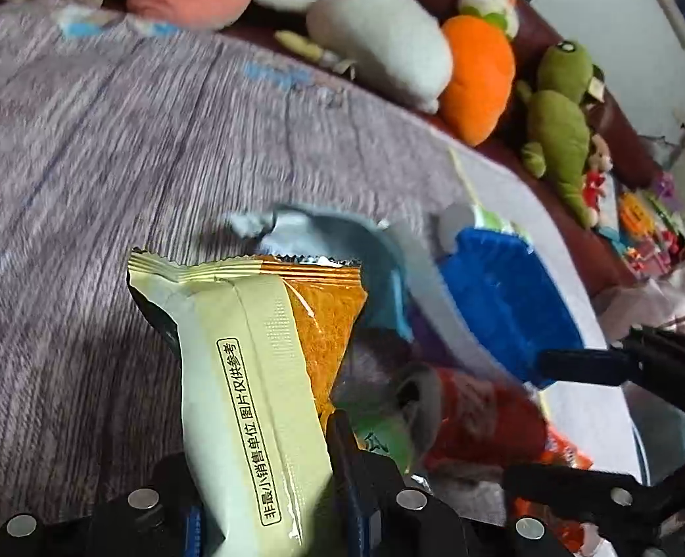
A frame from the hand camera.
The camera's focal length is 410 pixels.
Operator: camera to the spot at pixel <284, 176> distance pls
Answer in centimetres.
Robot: The camera is 29.7cm from the spot at pixel <284, 176>.
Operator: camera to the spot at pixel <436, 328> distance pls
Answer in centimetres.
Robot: The camera is 21.6cm from the spot at pixel <436, 328>.
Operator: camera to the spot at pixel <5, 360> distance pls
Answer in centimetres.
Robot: The camera is 12.7cm from the spot at pixel <5, 360>.
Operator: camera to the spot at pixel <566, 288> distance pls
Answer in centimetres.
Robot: The camera is 49.6cm from the spot at pixel <566, 288>.
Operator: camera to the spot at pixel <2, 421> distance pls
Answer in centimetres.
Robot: The camera is 11.3cm from the spot at pixel <2, 421>.
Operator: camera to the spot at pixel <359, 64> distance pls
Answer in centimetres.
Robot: The camera is 58.9cm from the spot at pixel <359, 64>.
